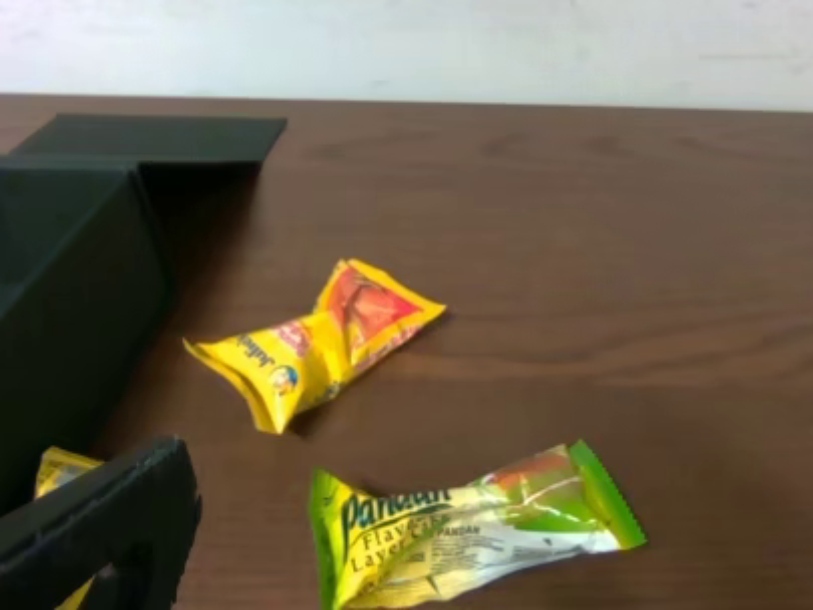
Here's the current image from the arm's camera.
From the camera's view, the space between the green packet at (418, 546) and the yellow packet at (67, 460) lies on which side of the green packet at (418, 546), right or left? Left.
Which way, right or left, is the correct direction to pan the camera to centre the yellow packet at (67, 460)? Left.
